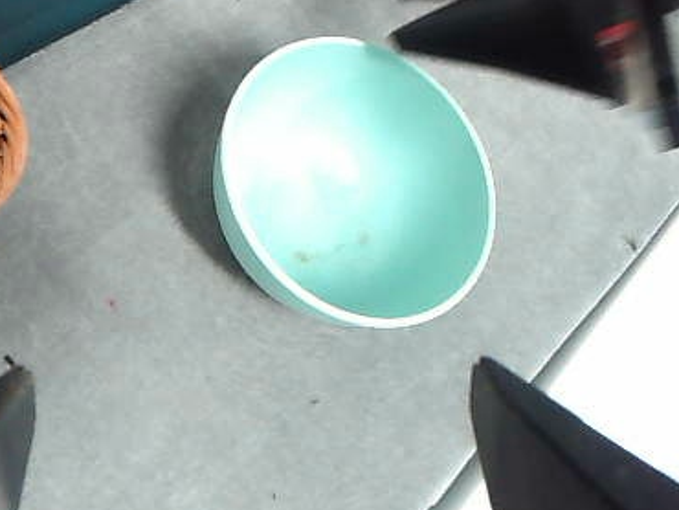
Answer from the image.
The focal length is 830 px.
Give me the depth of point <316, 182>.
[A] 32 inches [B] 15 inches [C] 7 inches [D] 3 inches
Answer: B
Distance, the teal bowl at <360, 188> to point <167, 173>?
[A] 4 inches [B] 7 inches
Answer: A
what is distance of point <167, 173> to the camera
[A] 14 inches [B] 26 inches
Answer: A
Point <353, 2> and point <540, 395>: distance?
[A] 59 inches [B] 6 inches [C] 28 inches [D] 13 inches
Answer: D
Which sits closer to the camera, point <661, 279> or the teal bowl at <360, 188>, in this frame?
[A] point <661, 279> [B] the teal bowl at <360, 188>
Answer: B
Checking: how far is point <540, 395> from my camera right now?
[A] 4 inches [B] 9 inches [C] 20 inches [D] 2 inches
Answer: A
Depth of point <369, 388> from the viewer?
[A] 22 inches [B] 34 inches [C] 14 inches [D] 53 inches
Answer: C
